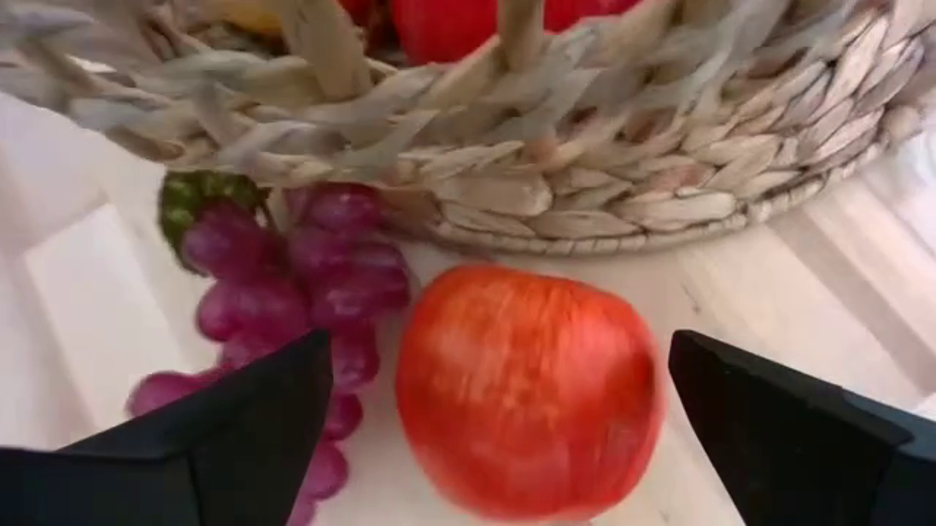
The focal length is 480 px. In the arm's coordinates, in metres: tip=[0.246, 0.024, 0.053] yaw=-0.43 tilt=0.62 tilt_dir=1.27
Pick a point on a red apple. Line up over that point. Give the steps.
Red apple: pixel (525, 386)
Where the gripper would land: (510, 346)
Offset right in the picture ≈ 0.003 m
Offset up in the picture ≈ -0.010 m
Picture right, in the arm's axes = (cos(yaw), sin(yaw)) = (cos(-0.43), sin(-0.43)) = (0.909, -0.417)
Picture up, in the arm's axes = (-sin(yaw), cos(yaw)) = (0.417, 0.909)
Move = offset right × picture right + offset up × picture up = 0.003 × (0.909, -0.417) + (-0.010) × (0.417, 0.909) = (-0.001, -0.010) m
New position = tip + move = (0.246, 0.024) + (-0.001, -0.010) = (0.245, 0.014) m
Length of the move = √((-0.001)² + (-0.010)²) = 0.010 m
Lined up before moving (within 0.02 m)? 0.010 < 0.02, so yes
